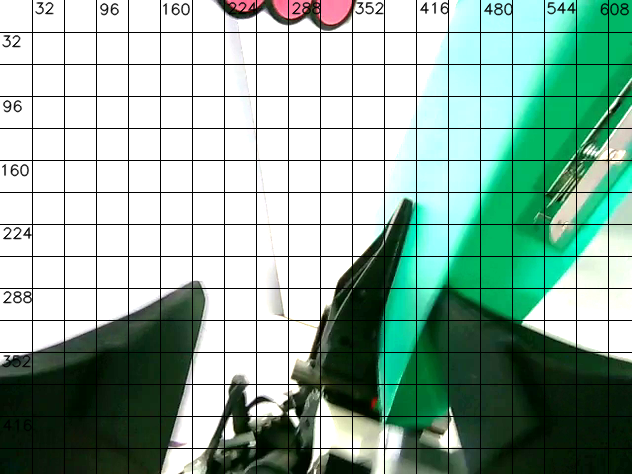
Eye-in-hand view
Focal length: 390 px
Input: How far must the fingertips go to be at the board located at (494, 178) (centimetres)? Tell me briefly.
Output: 7.5 cm from the fingertips.
